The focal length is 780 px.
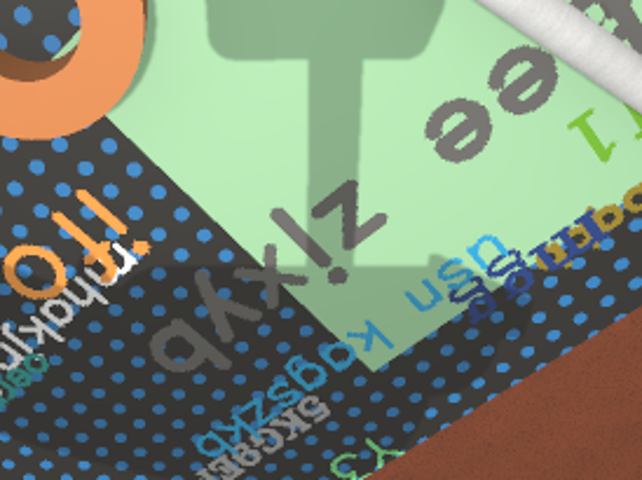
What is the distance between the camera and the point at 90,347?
0.27 metres

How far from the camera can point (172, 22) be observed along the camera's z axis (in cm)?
22.5

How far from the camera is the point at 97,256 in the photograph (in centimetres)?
25.6

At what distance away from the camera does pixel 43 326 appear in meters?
0.27

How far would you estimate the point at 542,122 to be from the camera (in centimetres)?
25.8

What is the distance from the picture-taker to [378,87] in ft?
0.80

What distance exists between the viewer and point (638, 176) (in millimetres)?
272

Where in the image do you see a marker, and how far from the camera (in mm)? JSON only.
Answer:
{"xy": [610, 62], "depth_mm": 238}
